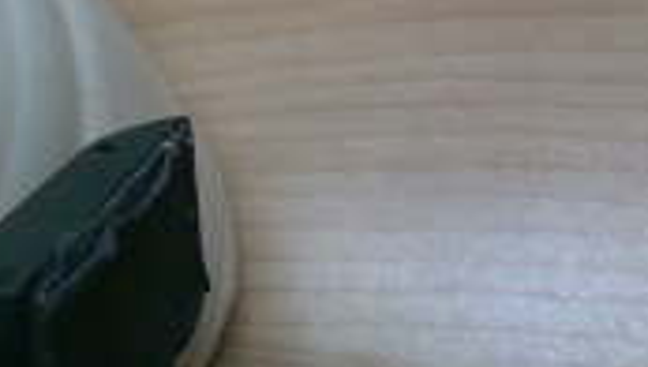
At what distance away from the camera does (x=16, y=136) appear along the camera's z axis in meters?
0.10

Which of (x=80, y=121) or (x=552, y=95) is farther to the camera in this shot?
(x=552, y=95)

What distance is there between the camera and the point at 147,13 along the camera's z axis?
17.2 centimetres

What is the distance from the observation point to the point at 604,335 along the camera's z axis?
0.11 metres

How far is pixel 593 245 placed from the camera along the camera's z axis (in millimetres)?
120

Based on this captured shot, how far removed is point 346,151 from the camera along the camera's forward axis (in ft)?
0.46

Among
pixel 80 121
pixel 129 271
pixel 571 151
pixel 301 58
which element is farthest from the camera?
pixel 301 58

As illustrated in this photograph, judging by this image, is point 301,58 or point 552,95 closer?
point 552,95

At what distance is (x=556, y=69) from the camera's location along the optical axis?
0.14m

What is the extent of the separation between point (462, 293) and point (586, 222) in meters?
0.02

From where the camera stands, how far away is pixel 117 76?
11.9 cm

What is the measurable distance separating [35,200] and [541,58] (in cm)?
8.7

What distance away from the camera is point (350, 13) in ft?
0.51

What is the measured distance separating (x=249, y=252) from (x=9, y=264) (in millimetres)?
71

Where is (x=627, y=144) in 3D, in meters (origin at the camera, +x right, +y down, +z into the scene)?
(0.049, -0.006, 0.125)

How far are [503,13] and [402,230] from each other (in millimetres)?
45

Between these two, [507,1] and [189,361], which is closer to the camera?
[189,361]

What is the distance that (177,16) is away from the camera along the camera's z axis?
0.17 m

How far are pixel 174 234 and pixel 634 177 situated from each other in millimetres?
72

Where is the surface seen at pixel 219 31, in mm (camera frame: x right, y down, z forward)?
(-20, -30, 163)

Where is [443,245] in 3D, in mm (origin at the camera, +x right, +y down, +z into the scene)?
(19, 10, 128)

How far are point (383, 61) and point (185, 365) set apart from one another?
0.222 ft

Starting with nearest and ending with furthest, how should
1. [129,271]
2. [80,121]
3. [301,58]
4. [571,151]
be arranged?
[129,271] < [80,121] < [571,151] < [301,58]
